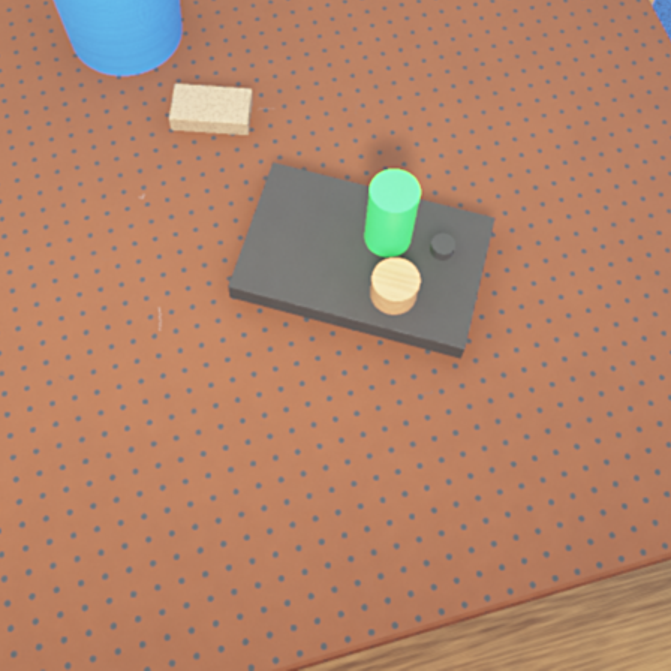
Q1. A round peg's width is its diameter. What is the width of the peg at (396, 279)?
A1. 1.1 inches.

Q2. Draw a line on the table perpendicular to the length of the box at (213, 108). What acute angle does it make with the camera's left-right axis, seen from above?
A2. 90 degrees.

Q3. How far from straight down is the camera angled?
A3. 22 degrees.

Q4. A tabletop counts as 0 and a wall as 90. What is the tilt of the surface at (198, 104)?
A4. 0 degrees.

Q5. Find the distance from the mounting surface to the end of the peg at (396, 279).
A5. 0.7 inches.

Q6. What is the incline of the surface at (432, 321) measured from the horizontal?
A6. 0 degrees.

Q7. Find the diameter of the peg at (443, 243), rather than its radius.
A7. 0.6 inches.

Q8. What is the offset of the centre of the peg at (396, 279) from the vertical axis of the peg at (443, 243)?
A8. 1.7 inches.

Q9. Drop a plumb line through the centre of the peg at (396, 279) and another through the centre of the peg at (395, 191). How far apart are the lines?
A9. 1.5 inches.

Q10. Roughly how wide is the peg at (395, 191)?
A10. 1.1 inches.

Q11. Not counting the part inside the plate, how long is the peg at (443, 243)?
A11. 0.3 inches.

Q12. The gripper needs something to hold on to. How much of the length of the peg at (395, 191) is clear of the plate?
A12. 2.1 inches.

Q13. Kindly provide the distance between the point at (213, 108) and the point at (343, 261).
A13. 5.5 inches.

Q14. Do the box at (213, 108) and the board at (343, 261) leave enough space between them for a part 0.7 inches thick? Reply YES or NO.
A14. YES.

